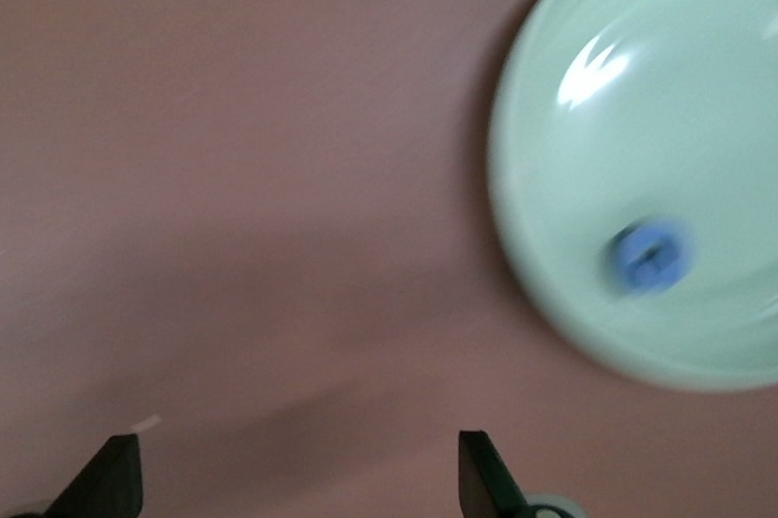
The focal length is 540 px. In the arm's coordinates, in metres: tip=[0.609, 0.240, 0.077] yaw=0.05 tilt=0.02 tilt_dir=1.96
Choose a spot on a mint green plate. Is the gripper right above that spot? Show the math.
Mint green plate: pixel (636, 110)
Going straight down, the gripper lands at: (310, 361)
Error right in the picture ≈ 0.144 m
Error up in the picture ≈ 0.110 m
Picture right, in the arm's axes = (cos(yaw), sin(yaw)) = (cos(0.05), sin(0.05)) = (0.999, 0.050)
Picture up, in the arm's axes = (-sin(yaw), cos(yaw)) = (-0.050, 0.999)
Move = error right × picture right + error up × picture up = 0.144 × (0.999, 0.050) + 0.110 × (-0.050, 0.999) = (0.138, 0.117) m
New position = tip + move = (0.609, 0.240) + (0.138, 0.117) = (0.747, 0.357) m
Length of the move = √(0.138² + 0.117²) = 0.181 m
Lined up (within 0.02 m)? 0.181 ≥ 0.02, so no
